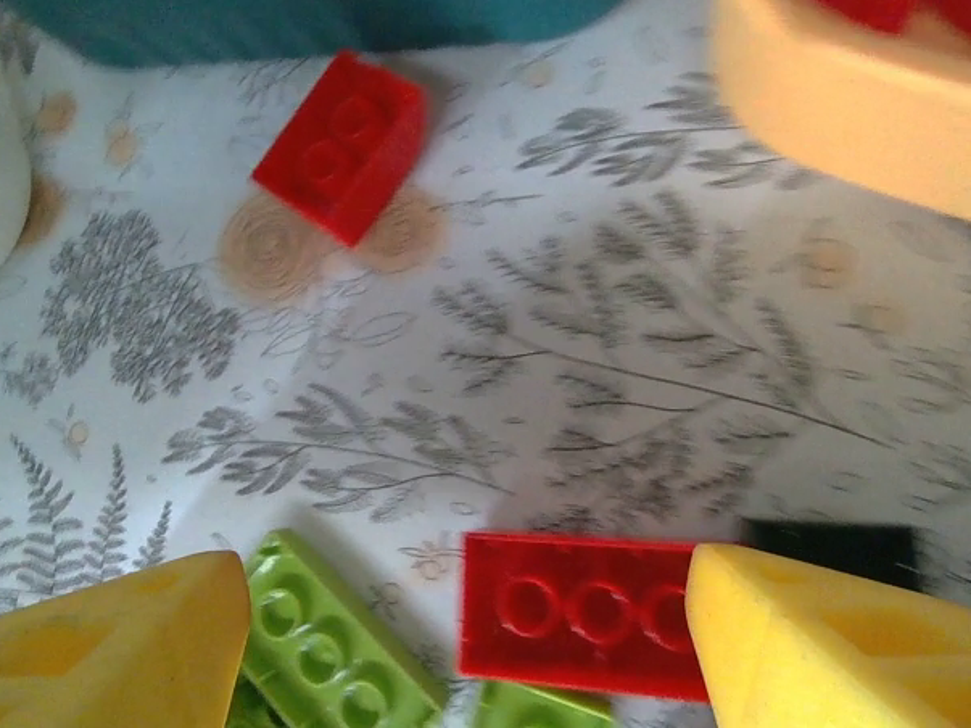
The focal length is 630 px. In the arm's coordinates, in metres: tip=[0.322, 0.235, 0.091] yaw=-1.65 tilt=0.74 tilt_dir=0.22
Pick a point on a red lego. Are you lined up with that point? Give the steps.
Red lego: at (583, 612)
Where the gripper would land if lowered vertically: (529, 554)
Offset right in the image ≈ 0.011 m
Offset up in the image ≈ -0.013 m
Image right, in the arm's axes = (cos(yaw), sin(yaw)) = (cos(-1.65), sin(-1.65)) = (-0.079, -0.997)
Image up, in the arm's axes = (-sin(yaw), cos(yaw)) = (0.997, -0.079)
Move = offset right × image right + offset up × image up = 0.011 × (-0.079, -0.997) + (-0.013) × (0.997, -0.079) = (-0.014, -0.010) m
Target = tip + move = (0.322, 0.235) + (-0.014, -0.010) = (0.308, 0.225) m
Distance to move = √((-0.014)² + (-0.010)²) = 0.017 m
Lined up (within 0.02 m)? 0.017 < 0.02, so yes
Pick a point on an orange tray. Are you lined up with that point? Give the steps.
Orange tray: at (844, 100)
Where the gripper would land if lowered vertically: (529, 554)
Offset right in the image ≈ 0.071 m
Offset up in the image ≈ 0.086 m
Image right, in the arm's axes = (cos(yaw), sin(yaw)) = (cos(-1.65), sin(-1.65)) = (-0.079, -0.997)
Image up, in the arm's axes = (-sin(yaw), cos(yaw)) = (0.997, -0.079)
Move = offset right × image right + offset up × image up = 0.071 × (-0.079, -0.997) + 0.086 × (0.997, -0.079) = (0.080, -0.078) m
Target = tip + move = (0.322, 0.235) + (0.080, -0.078) = (0.402, 0.157) m
Distance to move = √(0.080² + (-0.078)²) = 0.112 m
Lined up (within 0.02 m)? 0.112 ≥ 0.02, so no
